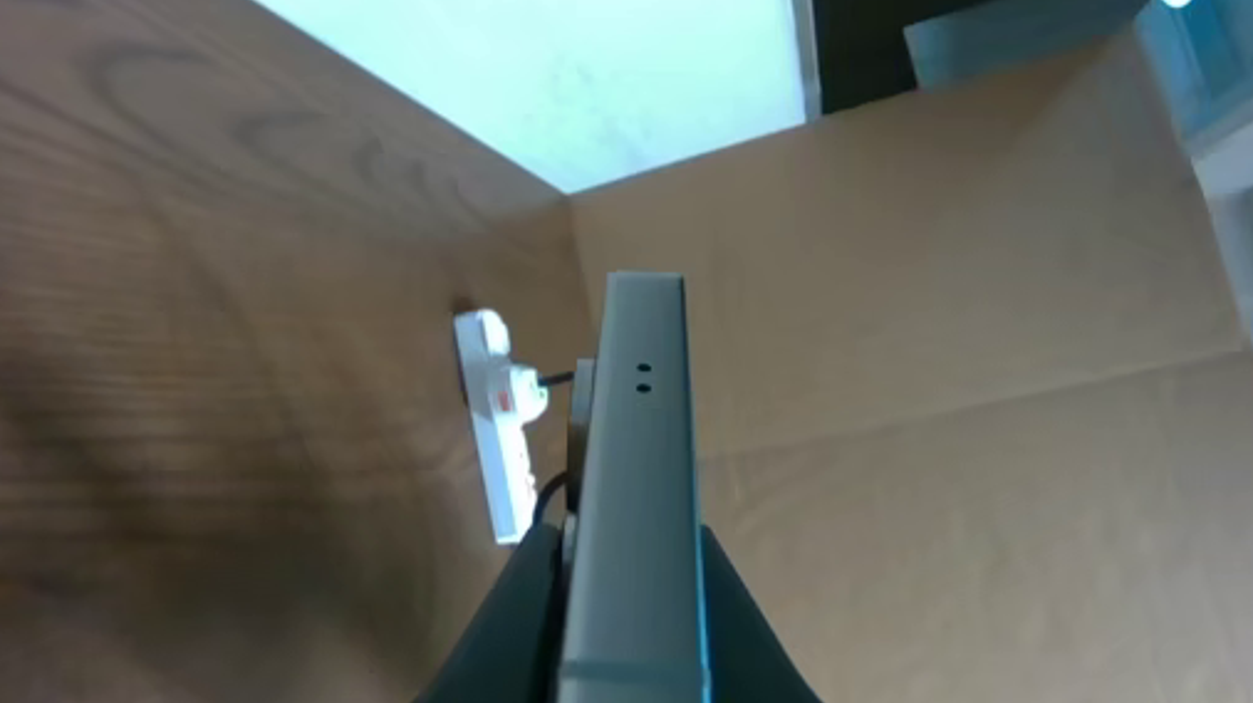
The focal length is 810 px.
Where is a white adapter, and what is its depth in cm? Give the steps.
Position in the image: (508, 402)
Edge pixels: (473, 431), (534, 419)
Apparent size = √((534 - 473)² + (431 - 419)²) = 62 px
Physical size ≈ 5.7 cm
Depth = focal length · physical size / apparent size = 810 · 5.7 / 62 = 74.5 cm
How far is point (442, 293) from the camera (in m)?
0.729
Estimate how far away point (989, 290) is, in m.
0.978
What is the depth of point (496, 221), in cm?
90.4
